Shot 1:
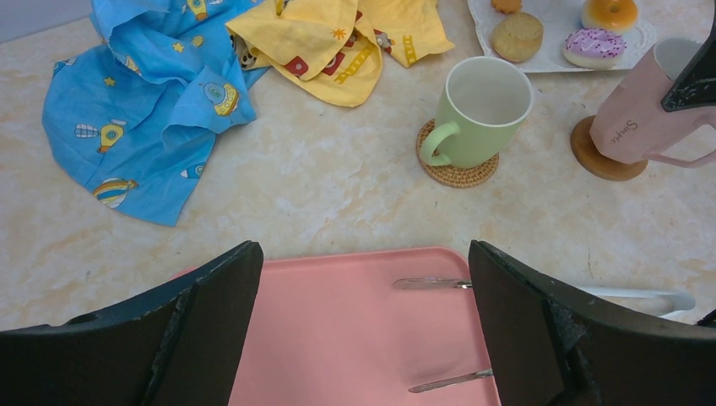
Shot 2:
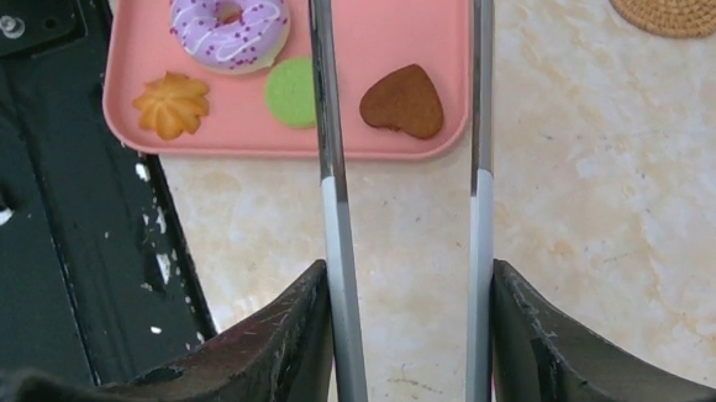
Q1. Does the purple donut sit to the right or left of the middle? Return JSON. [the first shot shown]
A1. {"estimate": "right"}

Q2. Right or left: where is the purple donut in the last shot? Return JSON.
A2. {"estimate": "left"}

